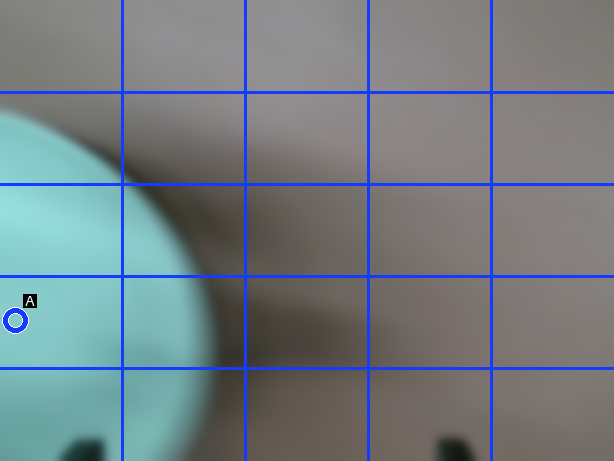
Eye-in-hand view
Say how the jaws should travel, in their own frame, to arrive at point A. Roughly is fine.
12 cm to the left, 2 cm up, 9 cm forward.
